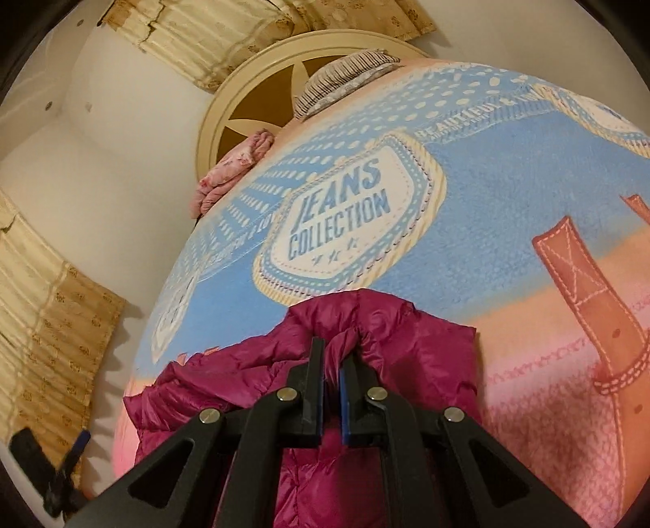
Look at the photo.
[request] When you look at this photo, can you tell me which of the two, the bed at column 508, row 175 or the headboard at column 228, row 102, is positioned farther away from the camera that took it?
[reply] The headboard sits farther back.
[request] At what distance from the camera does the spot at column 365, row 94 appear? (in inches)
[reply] The spot at column 365, row 94 sits about 30.2 inches away.
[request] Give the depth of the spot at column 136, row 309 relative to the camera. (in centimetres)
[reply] Approximately 145.3 centimetres.
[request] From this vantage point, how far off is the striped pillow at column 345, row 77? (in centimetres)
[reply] 95.8 centimetres or so.
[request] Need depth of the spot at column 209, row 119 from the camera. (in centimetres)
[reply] Its depth is about 135.9 centimetres.
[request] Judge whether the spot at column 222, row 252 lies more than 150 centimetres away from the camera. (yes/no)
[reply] no
